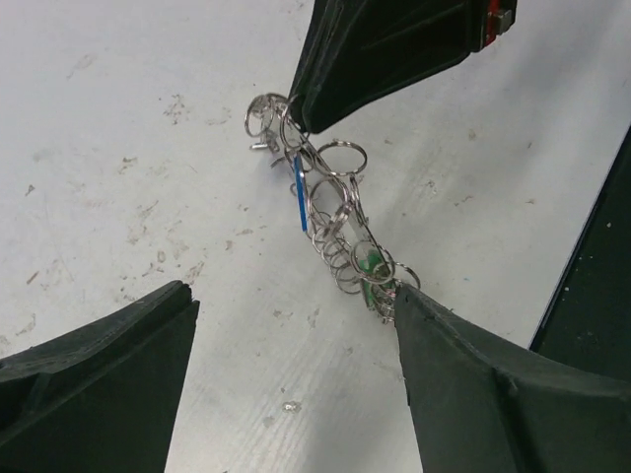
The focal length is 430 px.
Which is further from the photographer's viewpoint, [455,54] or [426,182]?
[426,182]

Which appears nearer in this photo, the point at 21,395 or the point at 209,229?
the point at 21,395

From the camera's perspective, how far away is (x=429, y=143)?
0.343 m

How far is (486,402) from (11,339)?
1.206 ft

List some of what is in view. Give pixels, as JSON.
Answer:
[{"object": "blue tag", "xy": [299, 192]}, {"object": "green tag", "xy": [371, 267]}]

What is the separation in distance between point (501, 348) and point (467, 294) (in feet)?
0.690

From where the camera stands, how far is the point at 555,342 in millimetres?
266

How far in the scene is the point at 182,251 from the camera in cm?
33.3

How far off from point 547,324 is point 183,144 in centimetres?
31.9

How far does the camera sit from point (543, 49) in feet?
1.209

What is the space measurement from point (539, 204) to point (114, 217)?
0.335 meters

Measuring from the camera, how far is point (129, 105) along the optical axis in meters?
0.414

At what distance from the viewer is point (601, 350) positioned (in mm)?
260

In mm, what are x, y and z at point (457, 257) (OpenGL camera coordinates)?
(99, -15, -299)

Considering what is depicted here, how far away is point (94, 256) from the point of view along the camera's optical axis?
1.126 ft

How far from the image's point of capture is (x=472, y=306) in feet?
0.931

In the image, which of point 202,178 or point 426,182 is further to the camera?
point 202,178

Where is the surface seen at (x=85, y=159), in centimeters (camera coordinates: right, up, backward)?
(-21.4, 7.2, -39.1)
